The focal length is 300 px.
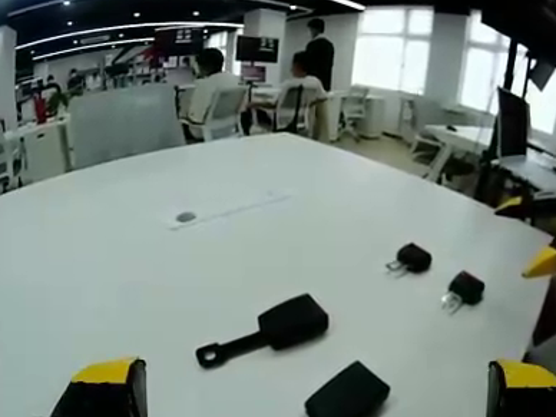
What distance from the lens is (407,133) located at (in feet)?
14.691

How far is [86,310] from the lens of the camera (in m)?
0.347

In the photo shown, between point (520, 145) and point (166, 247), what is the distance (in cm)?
112.4

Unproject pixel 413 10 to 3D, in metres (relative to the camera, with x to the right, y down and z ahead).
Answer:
(2.154, -3.372, 3.936)

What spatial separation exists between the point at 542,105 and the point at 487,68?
994 millimetres

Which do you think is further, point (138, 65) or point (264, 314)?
point (138, 65)

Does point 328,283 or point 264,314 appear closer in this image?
point 264,314

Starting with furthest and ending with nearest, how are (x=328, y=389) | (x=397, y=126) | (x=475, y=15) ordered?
(x=397, y=126) → (x=475, y=15) → (x=328, y=389)

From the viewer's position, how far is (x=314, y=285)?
1.373 ft

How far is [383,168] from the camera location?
93.0cm

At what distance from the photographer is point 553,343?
23.1 centimetres

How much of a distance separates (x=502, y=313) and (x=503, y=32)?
28.64 inches

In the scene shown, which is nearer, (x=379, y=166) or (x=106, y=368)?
(x=106, y=368)

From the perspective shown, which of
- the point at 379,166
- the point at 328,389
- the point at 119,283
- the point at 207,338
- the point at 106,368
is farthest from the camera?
the point at 379,166

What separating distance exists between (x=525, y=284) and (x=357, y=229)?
34.4 centimetres

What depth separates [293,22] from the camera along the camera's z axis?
5.882 metres

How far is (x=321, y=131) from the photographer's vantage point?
3768 millimetres

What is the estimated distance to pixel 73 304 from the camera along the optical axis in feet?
1.156

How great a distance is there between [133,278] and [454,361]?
0.454 meters

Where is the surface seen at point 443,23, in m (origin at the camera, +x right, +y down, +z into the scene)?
(2.486, -2.957, 3.592)

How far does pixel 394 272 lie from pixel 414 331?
0.415 ft

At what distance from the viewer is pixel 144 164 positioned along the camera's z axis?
0.907m

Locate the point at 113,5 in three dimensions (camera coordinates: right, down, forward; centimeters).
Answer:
(-319.3, -376.5, 411.5)
